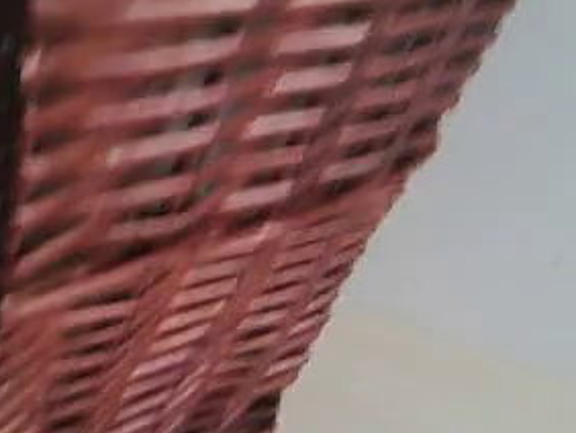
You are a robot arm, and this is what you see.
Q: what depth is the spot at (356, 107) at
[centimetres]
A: 31.6cm, roughly.
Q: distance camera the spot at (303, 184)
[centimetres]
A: It's roughly 32.7cm from the lens.
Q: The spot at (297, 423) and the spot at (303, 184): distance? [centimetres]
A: About 22.7cm apart.
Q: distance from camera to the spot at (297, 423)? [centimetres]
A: It's about 52.1cm away.
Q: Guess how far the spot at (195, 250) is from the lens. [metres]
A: 0.304m.
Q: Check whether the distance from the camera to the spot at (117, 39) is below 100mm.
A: no
